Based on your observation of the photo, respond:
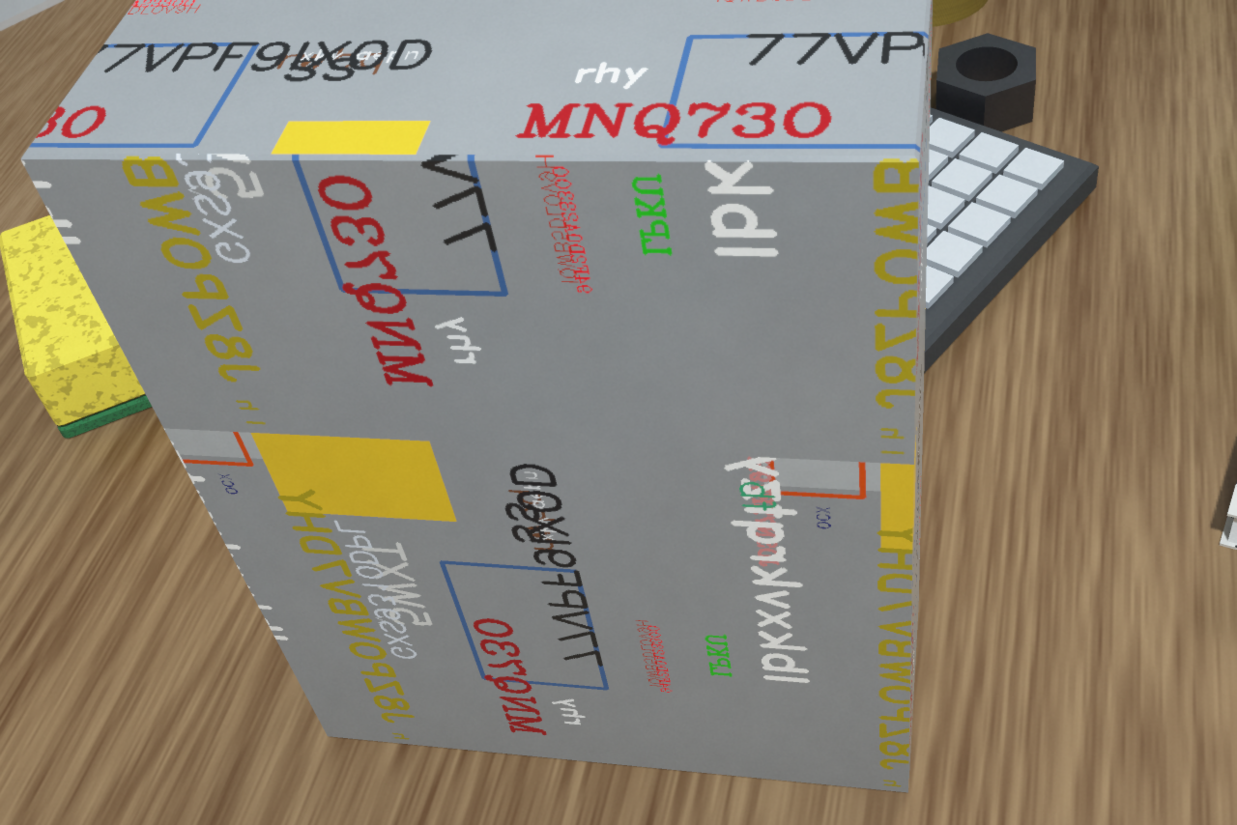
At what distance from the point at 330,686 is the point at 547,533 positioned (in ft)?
0.36

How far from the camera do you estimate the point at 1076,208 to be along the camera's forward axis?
0.55 meters

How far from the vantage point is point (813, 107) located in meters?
0.26

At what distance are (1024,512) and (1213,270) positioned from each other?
0.13 meters

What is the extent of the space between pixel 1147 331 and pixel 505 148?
31.7cm

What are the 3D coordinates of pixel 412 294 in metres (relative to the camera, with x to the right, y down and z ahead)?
(-0.041, -0.023, 0.290)

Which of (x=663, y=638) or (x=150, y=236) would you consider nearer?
(x=150, y=236)

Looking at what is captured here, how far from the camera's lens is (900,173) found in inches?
9.72

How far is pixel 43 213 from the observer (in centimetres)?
64.2

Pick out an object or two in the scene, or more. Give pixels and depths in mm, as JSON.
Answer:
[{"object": "nut", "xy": [988, 81], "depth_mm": 581}]

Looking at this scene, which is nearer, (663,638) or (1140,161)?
(663,638)

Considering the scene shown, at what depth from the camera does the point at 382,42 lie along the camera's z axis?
0.958ft

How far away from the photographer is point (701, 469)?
314mm

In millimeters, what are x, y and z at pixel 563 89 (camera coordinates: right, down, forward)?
(-10, -60, 272)

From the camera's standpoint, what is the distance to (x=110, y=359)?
1.722 feet

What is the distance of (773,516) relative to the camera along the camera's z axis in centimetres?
32.1

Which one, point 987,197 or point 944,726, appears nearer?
point 944,726

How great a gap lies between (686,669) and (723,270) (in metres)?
0.14
